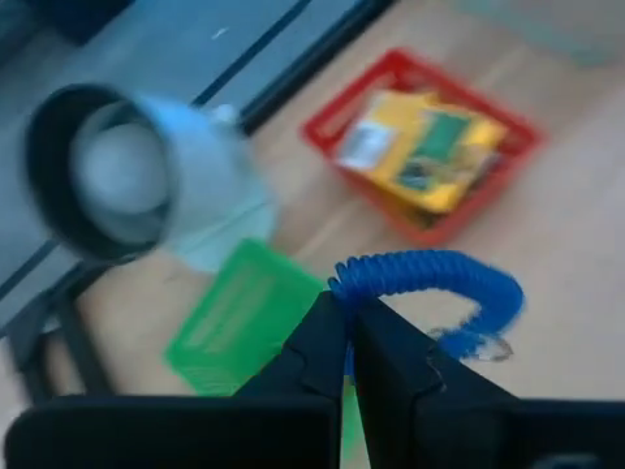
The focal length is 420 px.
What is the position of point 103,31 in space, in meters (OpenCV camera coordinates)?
(-1.177, -1.138, 2.342)

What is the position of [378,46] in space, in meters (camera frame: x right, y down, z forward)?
(0.069, -0.199, 0.447)

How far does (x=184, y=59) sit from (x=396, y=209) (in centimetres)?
195.2

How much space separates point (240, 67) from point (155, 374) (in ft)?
5.501

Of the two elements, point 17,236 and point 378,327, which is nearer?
point 378,327

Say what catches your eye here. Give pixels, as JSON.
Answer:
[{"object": "blue coiled band", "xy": [440, 283]}]

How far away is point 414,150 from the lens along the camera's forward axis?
316mm

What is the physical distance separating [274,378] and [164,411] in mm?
30

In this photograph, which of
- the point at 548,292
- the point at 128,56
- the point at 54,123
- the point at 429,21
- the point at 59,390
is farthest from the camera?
the point at 128,56

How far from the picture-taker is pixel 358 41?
0.459 m

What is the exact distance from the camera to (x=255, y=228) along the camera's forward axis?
15.24 inches

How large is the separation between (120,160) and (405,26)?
1.075 feet

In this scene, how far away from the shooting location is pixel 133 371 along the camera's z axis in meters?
0.382

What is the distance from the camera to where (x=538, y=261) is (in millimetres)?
307

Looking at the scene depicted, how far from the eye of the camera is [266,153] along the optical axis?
0.438 m

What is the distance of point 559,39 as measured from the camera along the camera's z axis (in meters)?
0.375

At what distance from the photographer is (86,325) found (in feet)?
1.390

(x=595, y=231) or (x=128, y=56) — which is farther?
(x=128, y=56)
